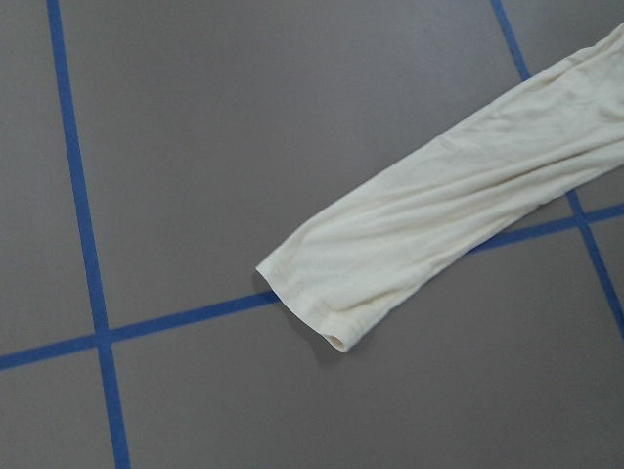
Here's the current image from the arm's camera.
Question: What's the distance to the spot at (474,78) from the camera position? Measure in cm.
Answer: 41.5

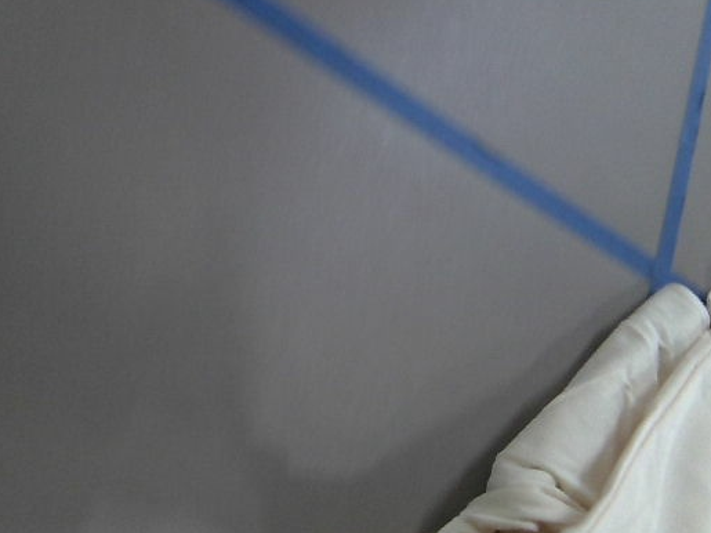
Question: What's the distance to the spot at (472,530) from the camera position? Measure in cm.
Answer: 21.2

